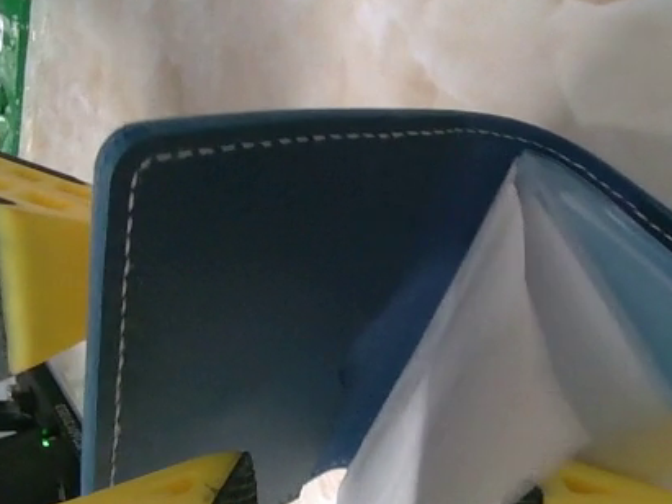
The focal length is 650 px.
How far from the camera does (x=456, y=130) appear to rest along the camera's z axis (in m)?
0.103

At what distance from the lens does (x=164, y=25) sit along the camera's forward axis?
0.236 m

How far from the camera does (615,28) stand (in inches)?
4.16

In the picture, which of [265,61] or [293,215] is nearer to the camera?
[293,215]

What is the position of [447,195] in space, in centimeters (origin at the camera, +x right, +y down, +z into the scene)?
(1.9, -0.9, 10.7)

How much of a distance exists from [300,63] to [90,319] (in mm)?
113

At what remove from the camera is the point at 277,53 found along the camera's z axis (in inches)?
7.22

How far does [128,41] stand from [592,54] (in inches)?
8.15

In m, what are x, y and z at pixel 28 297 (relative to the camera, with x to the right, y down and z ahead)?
(-0.062, 0.009, 0.133)

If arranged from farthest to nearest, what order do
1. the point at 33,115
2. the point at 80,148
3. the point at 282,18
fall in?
1. the point at 33,115
2. the point at 80,148
3. the point at 282,18

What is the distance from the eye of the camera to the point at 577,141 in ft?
0.374

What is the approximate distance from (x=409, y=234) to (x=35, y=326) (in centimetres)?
8.1

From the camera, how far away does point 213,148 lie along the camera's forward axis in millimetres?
76

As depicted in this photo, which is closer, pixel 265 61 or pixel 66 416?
pixel 265 61

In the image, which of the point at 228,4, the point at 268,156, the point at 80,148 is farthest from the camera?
the point at 80,148

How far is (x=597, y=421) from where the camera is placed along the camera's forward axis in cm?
8.4

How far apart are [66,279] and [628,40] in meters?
0.118

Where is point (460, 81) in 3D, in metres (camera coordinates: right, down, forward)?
(0.026, -0.036, 0.133)

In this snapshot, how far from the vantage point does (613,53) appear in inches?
4.19

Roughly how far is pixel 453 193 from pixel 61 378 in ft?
1.203

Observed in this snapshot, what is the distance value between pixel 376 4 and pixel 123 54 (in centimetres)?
15.5

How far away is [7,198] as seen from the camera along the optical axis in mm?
134

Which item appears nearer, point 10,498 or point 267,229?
point 267,229
